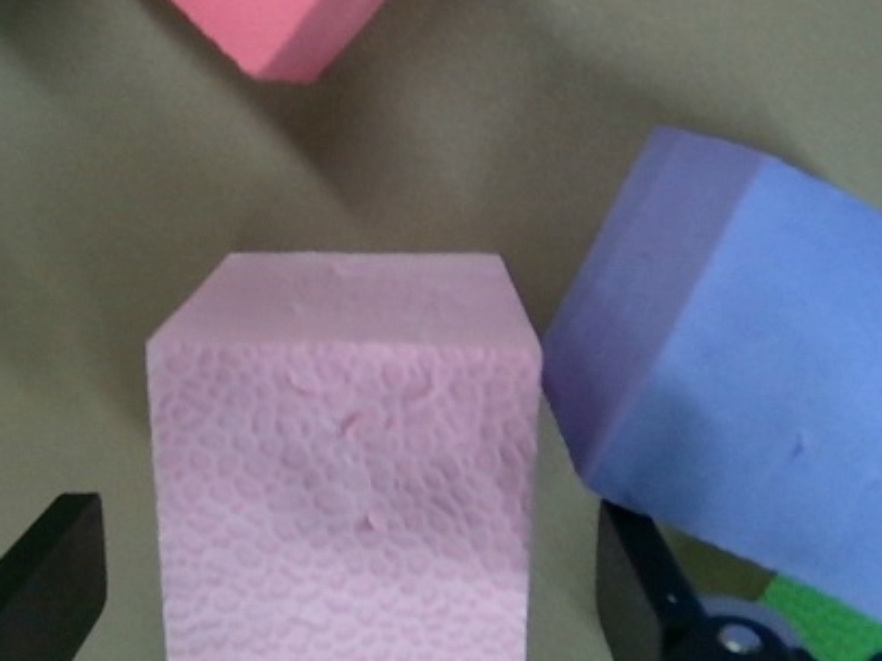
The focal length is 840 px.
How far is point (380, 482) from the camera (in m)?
0.13
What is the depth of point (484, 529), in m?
0.13
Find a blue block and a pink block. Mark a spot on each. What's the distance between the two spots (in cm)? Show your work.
Blue block: pixel (789, 376), depth ≈ 13.0 cm
Pink block: pixel (345, 397), depth ≈ 12.8 cm
Offset in the image plane ≈ 6.9 cm
Depth offset = 13.0 - 12.8 = 0.2 cm
Total distance = √(offset in the image plane² + depth offset²) = √(6.9² + 0.2²) = 6.9 cm
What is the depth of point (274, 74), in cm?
13.3
